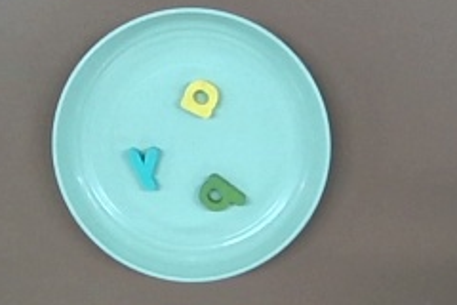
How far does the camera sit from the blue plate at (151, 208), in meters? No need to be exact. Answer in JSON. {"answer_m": 0.56}
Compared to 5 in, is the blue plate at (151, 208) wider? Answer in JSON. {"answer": true}
